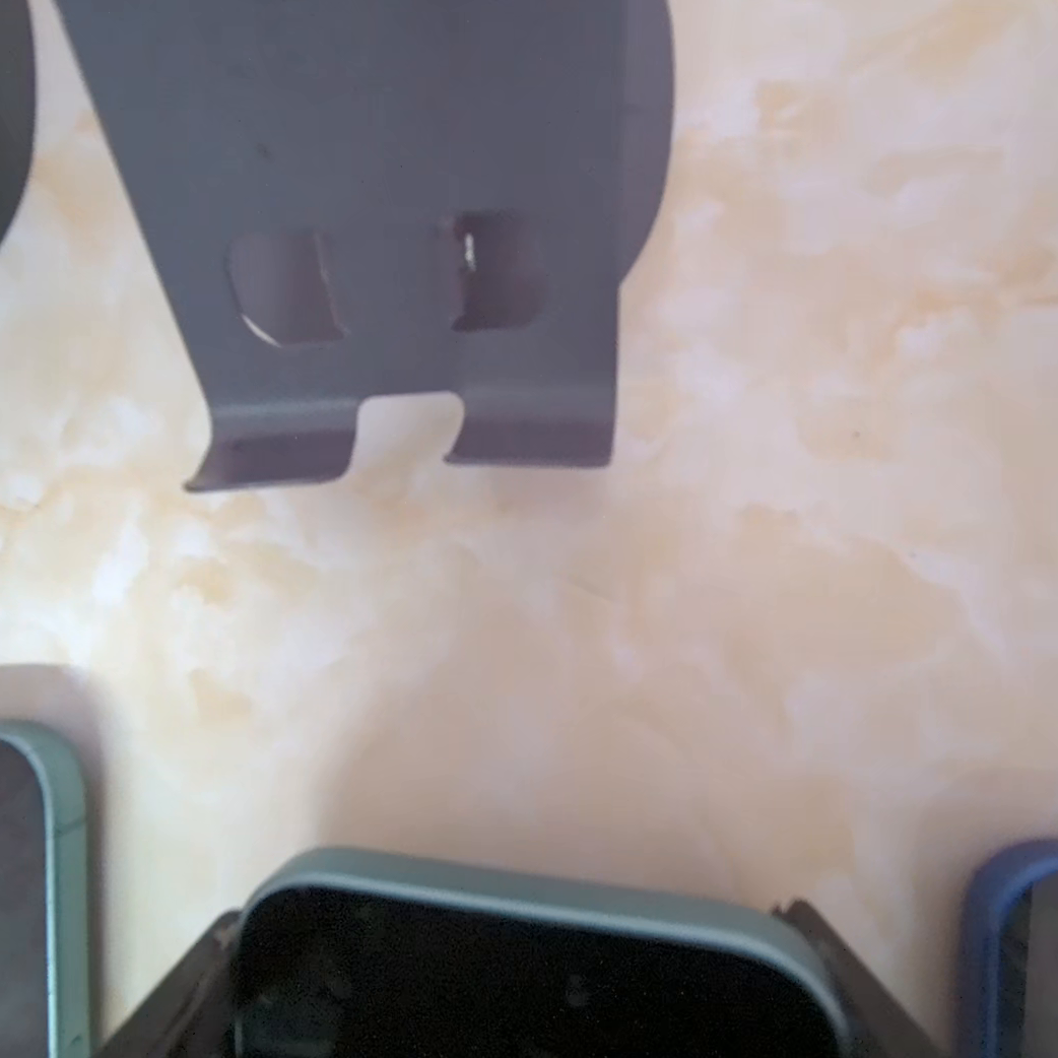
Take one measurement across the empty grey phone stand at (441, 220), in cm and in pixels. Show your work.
True size: about 7.5 cm
Edges: (138, 220), (654, 220)
Size in pixels = 654 - 138 = 516 px
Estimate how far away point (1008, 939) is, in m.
0.089
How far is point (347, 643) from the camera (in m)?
0.112
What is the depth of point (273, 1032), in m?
0.083
